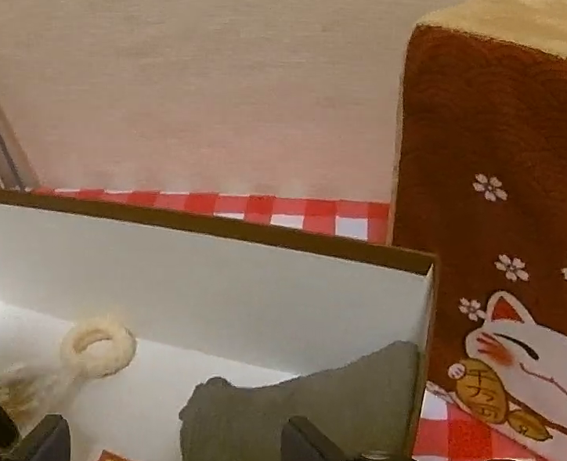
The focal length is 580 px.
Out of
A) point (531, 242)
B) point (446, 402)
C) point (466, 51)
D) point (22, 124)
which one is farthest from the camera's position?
point (22, 124)

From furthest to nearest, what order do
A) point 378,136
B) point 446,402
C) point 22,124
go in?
point 22,124 → point 378,136 → point 446,402

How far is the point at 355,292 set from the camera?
12.00 inches

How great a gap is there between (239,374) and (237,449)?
0.078m

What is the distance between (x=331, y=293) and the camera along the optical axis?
0.310m

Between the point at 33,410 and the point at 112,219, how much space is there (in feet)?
0.435

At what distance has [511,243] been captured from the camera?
262 mm

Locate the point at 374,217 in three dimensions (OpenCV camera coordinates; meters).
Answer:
(0.077, -0.011, 0.490)

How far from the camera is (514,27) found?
0.737ft

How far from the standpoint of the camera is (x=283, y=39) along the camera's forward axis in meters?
0.445

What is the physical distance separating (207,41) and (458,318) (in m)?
0.292

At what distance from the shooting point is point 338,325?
32.3cm

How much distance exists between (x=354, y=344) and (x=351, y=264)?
5.8 cm

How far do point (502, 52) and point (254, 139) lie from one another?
0.306 metres

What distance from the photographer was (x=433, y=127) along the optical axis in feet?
0.858

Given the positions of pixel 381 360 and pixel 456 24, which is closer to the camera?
pixel 456 24

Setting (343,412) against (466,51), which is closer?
(466,51)

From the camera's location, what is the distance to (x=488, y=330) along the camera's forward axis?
0.294 metres

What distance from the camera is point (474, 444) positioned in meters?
0.320

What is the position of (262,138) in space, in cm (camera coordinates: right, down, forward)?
(-1.7, -7.9, 50.1)

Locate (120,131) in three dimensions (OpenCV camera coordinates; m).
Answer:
(-0.146, -0.092, 0.515)

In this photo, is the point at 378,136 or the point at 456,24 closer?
the point at 456,24

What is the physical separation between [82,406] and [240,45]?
299 mm
